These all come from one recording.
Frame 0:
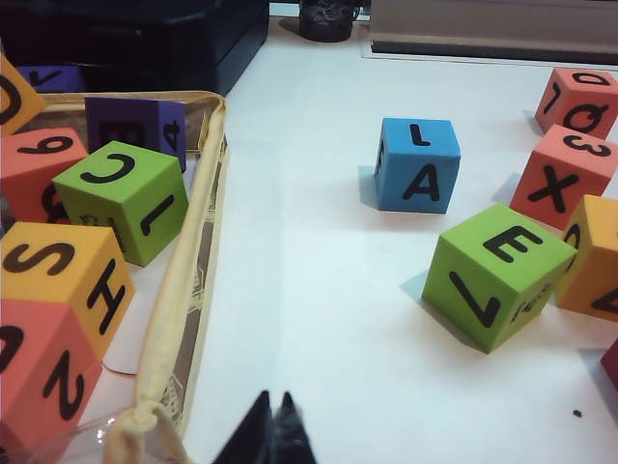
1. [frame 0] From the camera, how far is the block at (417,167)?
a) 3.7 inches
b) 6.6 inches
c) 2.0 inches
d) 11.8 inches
d
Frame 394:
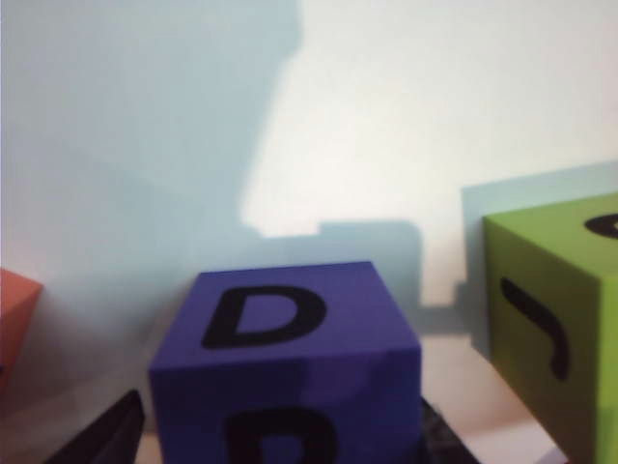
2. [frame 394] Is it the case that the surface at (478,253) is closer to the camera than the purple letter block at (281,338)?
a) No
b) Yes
a
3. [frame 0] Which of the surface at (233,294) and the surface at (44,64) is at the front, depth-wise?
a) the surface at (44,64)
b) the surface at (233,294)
b
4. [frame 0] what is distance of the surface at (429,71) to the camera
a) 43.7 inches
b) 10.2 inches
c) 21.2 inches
c
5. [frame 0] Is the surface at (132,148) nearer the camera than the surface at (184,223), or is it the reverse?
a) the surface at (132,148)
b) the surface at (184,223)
b
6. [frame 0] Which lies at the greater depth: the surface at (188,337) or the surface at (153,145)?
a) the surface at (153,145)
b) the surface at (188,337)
a
